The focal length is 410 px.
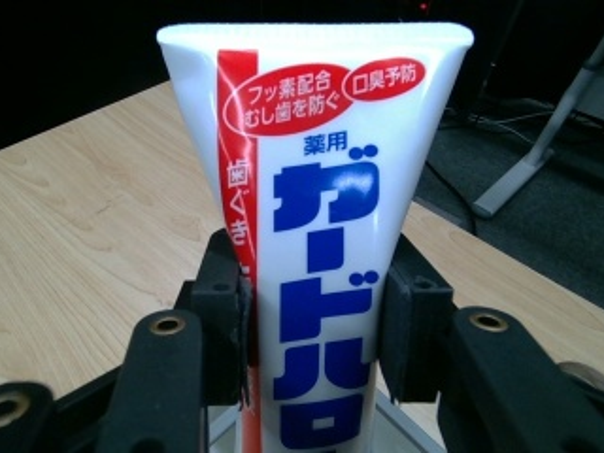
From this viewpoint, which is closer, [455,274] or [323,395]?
[323,395]

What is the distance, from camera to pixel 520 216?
1.39 metres

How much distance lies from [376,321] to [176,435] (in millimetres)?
49

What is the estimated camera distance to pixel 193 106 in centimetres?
7.1

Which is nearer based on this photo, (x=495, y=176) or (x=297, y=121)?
(x=297, y=121)

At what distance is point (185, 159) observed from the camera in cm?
43.2

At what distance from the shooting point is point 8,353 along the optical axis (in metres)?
0.27

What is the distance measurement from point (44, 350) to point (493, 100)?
1.97m

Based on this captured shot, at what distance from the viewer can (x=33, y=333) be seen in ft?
0.94

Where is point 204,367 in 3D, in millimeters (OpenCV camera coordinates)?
(-15, 22, 62)

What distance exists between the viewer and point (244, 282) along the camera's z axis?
0.08 metres

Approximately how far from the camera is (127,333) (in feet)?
0.96

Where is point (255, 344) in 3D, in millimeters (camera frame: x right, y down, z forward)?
(-9, 24, 83)

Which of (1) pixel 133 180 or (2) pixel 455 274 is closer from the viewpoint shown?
(2) pixel 455 274

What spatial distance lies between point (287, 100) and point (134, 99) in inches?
19.71

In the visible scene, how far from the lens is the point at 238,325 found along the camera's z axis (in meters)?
0.07

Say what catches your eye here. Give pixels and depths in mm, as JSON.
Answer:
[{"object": "toothpaste tube", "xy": [323, 234], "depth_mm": 77}]

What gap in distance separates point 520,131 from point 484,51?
0.34 meters
